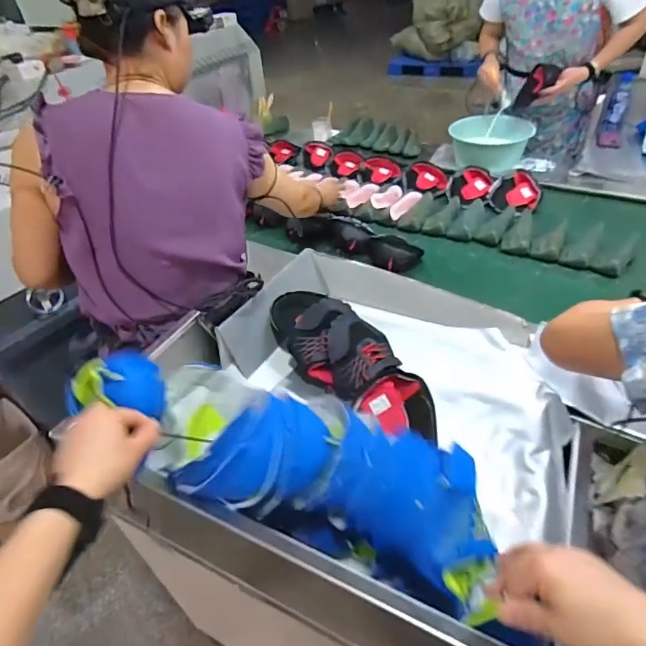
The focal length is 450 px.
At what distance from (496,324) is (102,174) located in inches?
32.97

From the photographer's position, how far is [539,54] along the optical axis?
5.488ft

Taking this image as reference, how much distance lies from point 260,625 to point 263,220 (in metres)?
1.23

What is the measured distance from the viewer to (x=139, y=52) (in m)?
0.80

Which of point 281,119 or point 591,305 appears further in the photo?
point 281,119

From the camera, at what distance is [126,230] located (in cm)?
81.6

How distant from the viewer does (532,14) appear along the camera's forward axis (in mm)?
1628

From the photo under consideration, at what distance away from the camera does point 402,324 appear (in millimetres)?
1104

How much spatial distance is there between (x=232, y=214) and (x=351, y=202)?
817 millimetres

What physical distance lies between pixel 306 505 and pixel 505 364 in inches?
23.17

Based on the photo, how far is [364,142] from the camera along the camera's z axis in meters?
2.09

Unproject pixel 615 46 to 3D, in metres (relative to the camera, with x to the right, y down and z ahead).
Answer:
(1.026, -0.968, 1.589)

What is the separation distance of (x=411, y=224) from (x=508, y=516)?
1.01 m

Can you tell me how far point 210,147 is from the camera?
2.782ft

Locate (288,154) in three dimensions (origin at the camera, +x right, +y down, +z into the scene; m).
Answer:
(-0.154, -0.751, 2.021)

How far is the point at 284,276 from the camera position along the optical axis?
3.465ft

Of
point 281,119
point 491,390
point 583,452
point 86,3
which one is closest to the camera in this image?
point 583,452

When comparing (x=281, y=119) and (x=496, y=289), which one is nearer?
(x=496, y=289)

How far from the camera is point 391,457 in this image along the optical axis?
560 millimetres

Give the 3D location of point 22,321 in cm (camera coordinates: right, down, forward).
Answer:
(-84.1, -0.3, 127.0)

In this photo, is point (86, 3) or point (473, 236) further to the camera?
point (473, 236)

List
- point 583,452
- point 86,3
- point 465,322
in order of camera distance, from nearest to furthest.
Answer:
point 583,452
point 86,3
point 465,322

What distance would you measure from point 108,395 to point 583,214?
150.7 centimetres
